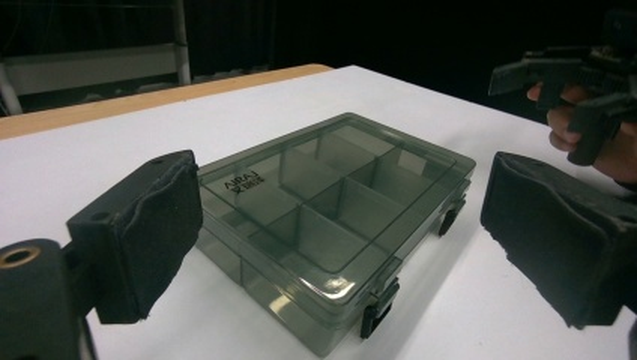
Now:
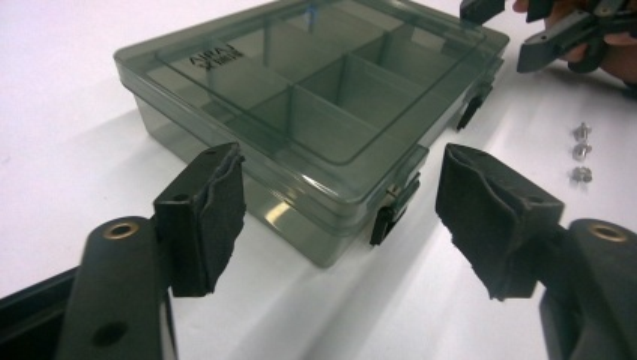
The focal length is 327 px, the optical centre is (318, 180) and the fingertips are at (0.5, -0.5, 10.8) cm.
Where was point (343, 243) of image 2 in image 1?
[336, 336]
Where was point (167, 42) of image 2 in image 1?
[207, 170]
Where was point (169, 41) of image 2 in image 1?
[208, 169]
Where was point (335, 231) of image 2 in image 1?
[329, 325]
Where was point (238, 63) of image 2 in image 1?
[260, 187]
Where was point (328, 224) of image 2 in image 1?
[323, 319]
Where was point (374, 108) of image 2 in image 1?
[363, 224]
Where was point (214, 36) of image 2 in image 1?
[243, 164]
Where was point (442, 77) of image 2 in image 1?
[419, 196]
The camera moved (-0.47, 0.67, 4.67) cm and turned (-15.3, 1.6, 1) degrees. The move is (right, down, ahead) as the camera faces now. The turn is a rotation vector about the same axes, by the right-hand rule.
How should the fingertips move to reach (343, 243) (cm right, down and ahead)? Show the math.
Match in image 1: (336, 336)
Lens distortion: small
Without the rotation = (336, 336) rotated by (15.3, -1.6, -1) degrees = (327, 239)
Parallax in x = 327 - 343 = -16 px
Pixels from centre = 327 - 318 = 9 px
Depth = (focal length * move right - pixels from centre * move ahead) / parallax = (327 * (-0.47) - 9 * 4.67) / (-16) = (-153.69 - 42.03) / (-16) = -195.72 / (-16) = 12.2 cm
Right of the camera = (x - centre x) * depth / focal length = (343 - 318) * 12.2 / 327 = 0.9 cm
Down from the camera = (y - centre y) * depth / focal length = (243 - 180) * 12.2 / 327 = 2.4 cm
Offset = (right, down, depth) - fingertips = (0.9, 2.4, 12.2) - (0.5, -0.5, 10.8) = (0.4, 2.9, 1.4) cm
If I closed now, would that point be between the fingertips? no
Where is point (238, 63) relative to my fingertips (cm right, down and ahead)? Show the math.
Match in image 1: (260, 187)
Lens distortion: small
Without the rotation = (260, 187) rotated by (15.3, -1.6, -1) degrees = (248, 99)
Parallax in y = 99 - 63 = 36 px
Pixels from centre = 99 - 180 = -81 px
Depth = (focal length * move down - pixels from centre * move ahead) / parallax = (327 * 0.67 - (-81) * 4.67) / 36 = (219.09 - (-378.27)) / 36 = 597.36 / 36 = 16.6 cm
Right of the camera = (x - centre x) * depth / focal length = (238 - 318) * 16.6 / 327 = -4.1 cm
Down from the camera = (y - centre y) * depth / focal length = (63 - 180) * 16.6 / 327 = -5.9 cm
Offset = (right, down, depth) - fingertips = (-4.1, -5.9, 16.6) - (0.5, -0.5, 10.8) = (-4.6, -5.4, 5.8) cm
If I closed now, would that point be between the fingertips? no
